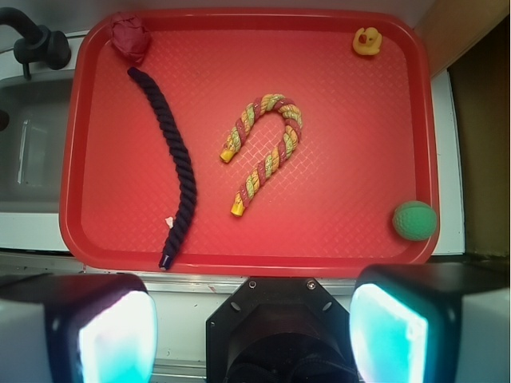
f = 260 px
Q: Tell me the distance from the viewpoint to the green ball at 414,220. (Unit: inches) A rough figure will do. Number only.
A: 10
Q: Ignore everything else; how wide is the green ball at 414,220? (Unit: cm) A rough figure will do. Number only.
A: 4
